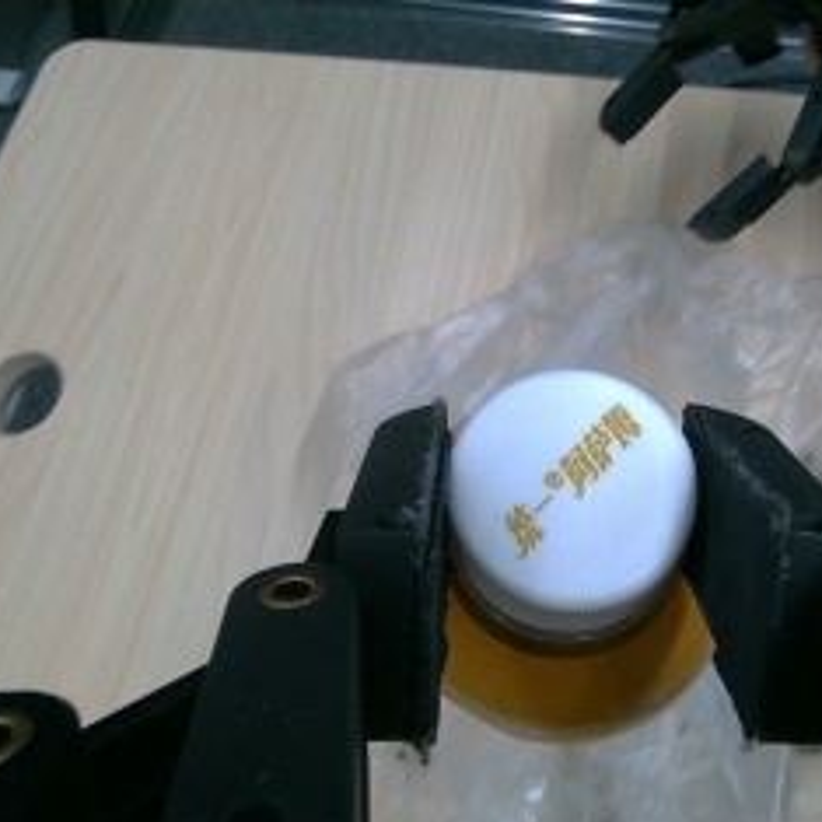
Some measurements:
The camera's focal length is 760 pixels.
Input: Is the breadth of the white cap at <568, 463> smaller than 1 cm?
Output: no
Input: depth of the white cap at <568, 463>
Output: 9.1 cm
